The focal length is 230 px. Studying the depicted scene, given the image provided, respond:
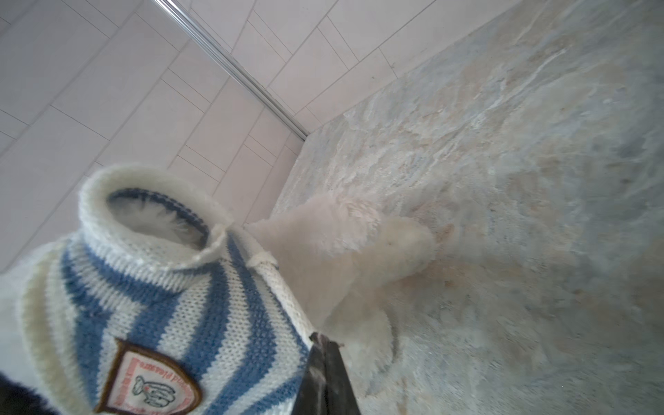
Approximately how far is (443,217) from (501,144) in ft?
0.34

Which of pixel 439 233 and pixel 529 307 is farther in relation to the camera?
pixel 439 233

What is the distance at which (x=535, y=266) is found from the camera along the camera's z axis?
20.1 cm

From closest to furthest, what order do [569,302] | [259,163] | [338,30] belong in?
[569,302]
[338,30]
[259,163]

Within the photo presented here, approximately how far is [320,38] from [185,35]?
42.2 cm

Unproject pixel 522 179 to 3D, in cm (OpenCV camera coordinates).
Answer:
(21.2, -4.4, 24.2)

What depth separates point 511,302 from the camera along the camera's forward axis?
0.20 meters

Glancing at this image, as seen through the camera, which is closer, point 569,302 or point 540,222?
point 569,302

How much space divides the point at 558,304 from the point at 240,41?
0.84 metres

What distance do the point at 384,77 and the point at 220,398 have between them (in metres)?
0.68

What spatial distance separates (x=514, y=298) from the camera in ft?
0.66

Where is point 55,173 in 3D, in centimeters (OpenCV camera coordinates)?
(-60.4, -11.2, 53.3)

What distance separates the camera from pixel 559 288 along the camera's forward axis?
184 mm

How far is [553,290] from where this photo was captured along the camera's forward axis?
18.6 centimetres

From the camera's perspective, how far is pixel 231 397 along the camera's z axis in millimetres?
109

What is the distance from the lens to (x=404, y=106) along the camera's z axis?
469 millimetres

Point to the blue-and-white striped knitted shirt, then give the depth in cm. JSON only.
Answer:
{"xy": [162, 298], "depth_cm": 9.2}

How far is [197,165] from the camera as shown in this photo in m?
0.70
